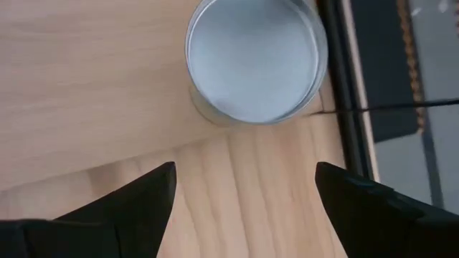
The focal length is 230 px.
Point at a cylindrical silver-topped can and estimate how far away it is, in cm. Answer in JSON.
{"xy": [257, 50], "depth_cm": 11.2}
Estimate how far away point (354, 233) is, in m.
0.080
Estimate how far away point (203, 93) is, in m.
0.111
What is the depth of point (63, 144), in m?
0.188
